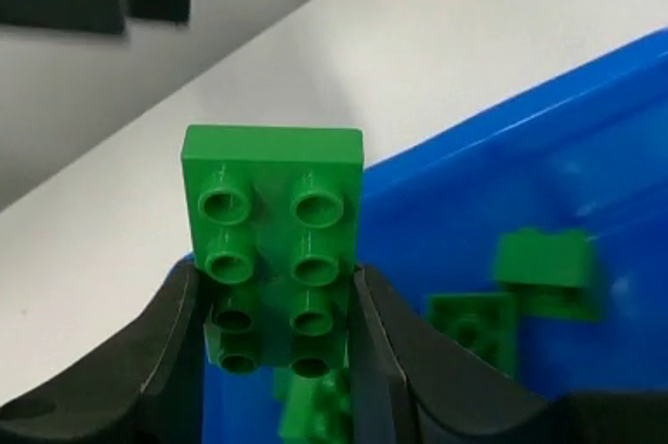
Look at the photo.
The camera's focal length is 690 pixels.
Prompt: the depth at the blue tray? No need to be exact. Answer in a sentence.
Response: It's about 23 centimetres away.

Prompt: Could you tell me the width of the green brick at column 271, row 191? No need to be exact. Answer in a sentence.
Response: I'd say 3 centimetres.

